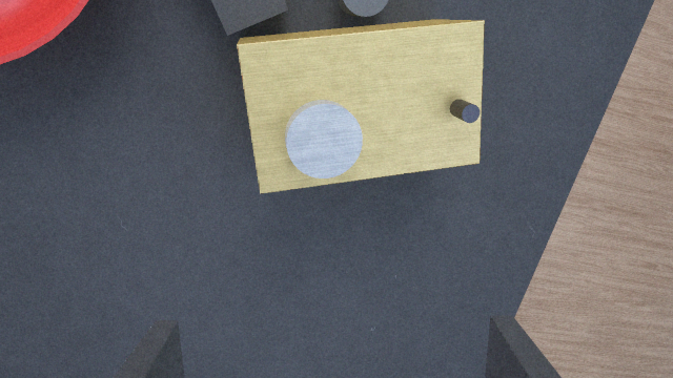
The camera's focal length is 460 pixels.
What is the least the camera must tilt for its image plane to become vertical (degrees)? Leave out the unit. 67
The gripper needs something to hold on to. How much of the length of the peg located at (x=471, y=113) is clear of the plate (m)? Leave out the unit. 0.015
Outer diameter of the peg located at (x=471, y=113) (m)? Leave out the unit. 0.009
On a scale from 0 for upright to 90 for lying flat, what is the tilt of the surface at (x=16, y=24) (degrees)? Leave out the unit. 47
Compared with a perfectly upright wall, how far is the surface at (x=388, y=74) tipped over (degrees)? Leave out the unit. 90
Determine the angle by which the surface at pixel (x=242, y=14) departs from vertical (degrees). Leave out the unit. 90
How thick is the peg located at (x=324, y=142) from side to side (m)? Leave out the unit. 0.036
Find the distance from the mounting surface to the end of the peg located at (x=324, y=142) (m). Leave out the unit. 0.011
